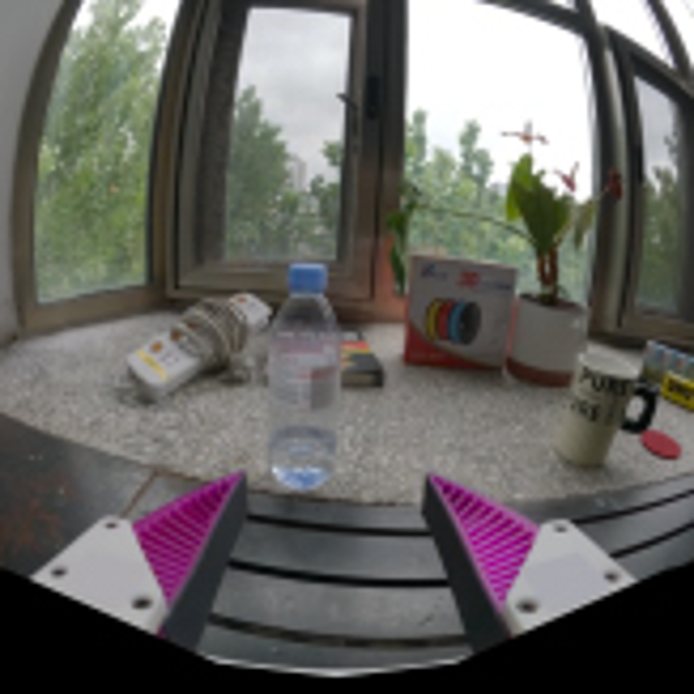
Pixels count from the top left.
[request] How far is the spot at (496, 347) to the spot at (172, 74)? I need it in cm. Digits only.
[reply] 112.8
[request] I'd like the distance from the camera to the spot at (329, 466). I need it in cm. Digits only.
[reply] 35.6
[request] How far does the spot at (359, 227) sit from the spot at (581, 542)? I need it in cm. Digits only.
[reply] 86.3
